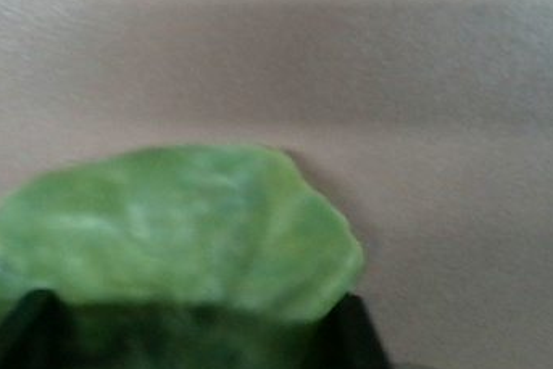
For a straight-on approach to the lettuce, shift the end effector 0cm right and 3cm up.
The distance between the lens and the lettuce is 13cm.
